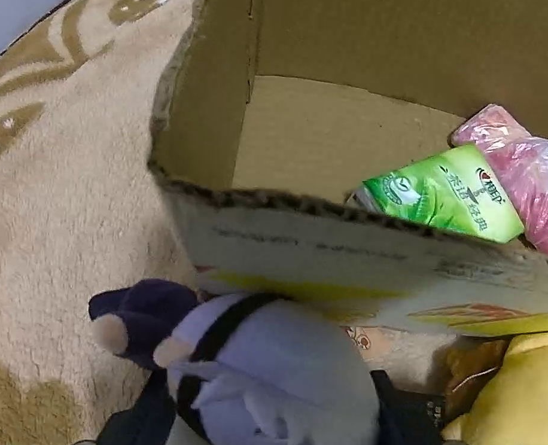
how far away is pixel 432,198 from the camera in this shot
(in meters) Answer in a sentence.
Pixel 432,198 lies at roughly 0.145 m from the camera.
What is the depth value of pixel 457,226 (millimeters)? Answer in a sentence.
The camera is separated from pixel 457,226 by 142 mm.
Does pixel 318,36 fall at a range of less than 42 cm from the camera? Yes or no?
yes
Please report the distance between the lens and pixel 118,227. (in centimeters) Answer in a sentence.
In this image, the depth of pixel 118,227 is roughly 16.9 cm.
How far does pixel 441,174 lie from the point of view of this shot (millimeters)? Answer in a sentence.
Relative to the camera, pixel 441,174 sits at a depth of 151 mm.
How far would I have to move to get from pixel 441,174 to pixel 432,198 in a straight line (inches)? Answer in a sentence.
Going straight from pixel 441,174 to pixel 432,198 covers 0.6 in.
